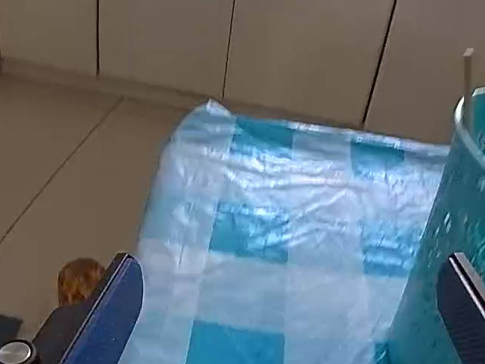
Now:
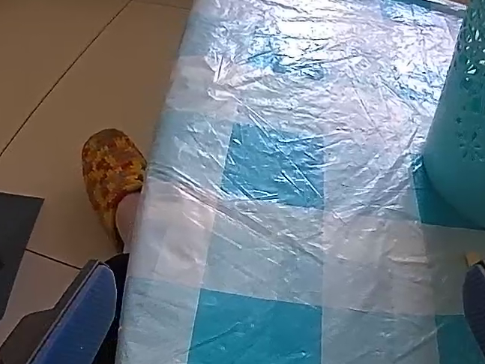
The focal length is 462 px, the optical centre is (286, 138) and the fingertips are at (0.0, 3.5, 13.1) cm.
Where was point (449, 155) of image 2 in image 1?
[413, 346]
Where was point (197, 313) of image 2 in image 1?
out of view
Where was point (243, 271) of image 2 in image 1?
out of view
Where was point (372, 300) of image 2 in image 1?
out of view
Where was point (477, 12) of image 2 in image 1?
[440, 229]
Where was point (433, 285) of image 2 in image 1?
out of view
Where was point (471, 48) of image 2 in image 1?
[433, 264]
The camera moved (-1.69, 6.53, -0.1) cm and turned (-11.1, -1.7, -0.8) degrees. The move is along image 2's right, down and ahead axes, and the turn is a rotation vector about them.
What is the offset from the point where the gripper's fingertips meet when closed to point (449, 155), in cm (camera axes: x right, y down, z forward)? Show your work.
Match in image 1: (413, 346)
Lens distortion: too large to triangulate
Depth by eye ≈ 24.8 cm
Right of the camera ≈ 9.1 cm
Down from the camera ≈ 1.0 cm
Offset = (right, down, depth) - fingertips = (9.1, 1.0, 24.8) - (0.0, 3.5, 13.1) = (9.1, -2.5, 11.7) cm
Between the fingers? no
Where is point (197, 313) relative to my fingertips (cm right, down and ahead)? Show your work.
Match in image 1: out of view, so can't triangulate
Depth by eye ≈ 18.6 cm
Right of the camera ≈ -3.8 cm
Down from the camera ≈ 7.5 cm
Offset = (right, down, depth) - fingertips = (-3.8, 7.5, 18.6) - (0.0, 3.5, 13.1) = (-3.8, 4.0, 5.5) cm
Between the fingers? no
